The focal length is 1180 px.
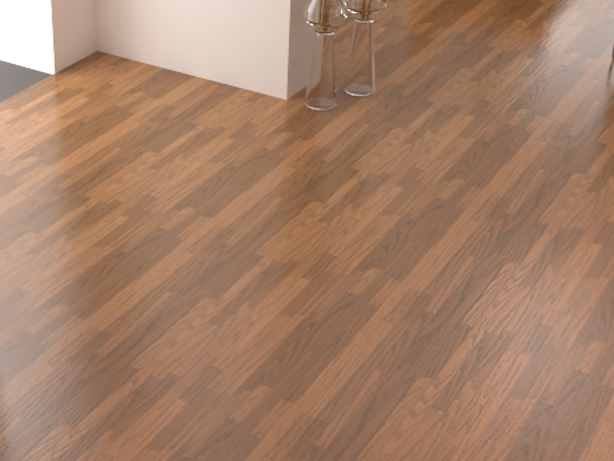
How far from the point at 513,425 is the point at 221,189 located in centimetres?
166

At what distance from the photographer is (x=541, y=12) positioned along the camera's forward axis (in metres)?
6.70

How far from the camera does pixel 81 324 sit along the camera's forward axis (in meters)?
3.97

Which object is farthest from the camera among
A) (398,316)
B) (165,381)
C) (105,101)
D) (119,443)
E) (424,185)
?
(105,101)

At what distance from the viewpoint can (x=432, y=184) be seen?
4.93m

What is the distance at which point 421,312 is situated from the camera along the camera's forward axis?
4.14 meters

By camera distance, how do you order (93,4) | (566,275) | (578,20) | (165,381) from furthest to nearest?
(578,20), (93,4), (566,275), (165,381)

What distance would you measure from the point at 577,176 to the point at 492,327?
1205mm

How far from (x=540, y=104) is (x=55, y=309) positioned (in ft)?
8.77

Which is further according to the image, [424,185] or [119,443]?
[424,185]

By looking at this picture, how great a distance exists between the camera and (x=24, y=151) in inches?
197

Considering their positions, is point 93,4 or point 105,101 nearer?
point 105,101

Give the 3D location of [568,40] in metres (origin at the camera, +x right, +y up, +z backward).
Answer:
(1.36, 1.00, -6.35)

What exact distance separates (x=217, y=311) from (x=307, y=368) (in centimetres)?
42

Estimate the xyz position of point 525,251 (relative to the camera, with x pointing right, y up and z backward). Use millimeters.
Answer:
(800, -71, -4519)

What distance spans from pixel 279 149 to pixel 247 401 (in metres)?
1.69

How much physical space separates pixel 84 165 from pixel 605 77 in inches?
104

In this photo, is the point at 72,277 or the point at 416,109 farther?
the point at 416,109

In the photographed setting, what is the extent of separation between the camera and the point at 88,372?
375cm

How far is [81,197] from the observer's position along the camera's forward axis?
15.4 feet

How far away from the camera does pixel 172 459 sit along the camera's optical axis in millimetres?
3442

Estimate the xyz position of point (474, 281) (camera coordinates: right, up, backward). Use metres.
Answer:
(0.59, -0.18, -4.32)

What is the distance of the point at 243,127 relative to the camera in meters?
5.31
